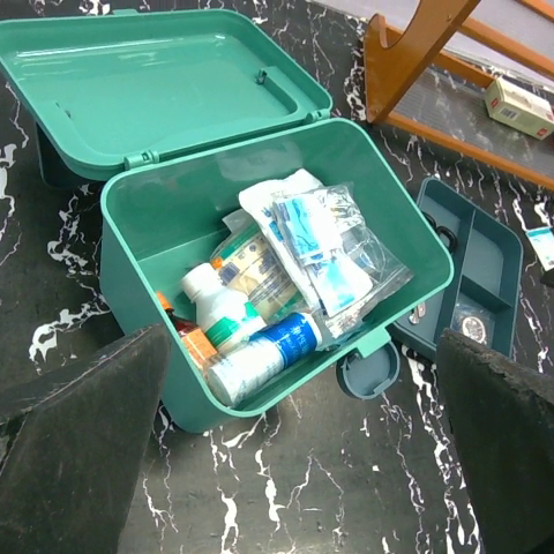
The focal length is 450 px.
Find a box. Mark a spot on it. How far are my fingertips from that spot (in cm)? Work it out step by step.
Where the fingertips would meet: at (300, 337), depth ≈ 14.9 cm
Box: at (513, 106), depth ≈ 67.6 cm
Forward = object depth − fingertip depth = 67.6 − 14.9 = 52.7 cm
Right of the fingertips ≈ 31.5 cm
Down from the fingertips ≈ -28.0 cm
Total distance = √(forward² + right² + down²) = √(52.7² + 31.5² + (-28.0)²) = 67.5 cm
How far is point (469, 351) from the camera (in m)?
0.120
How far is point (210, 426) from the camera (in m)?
0.282
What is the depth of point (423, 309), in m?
0.477
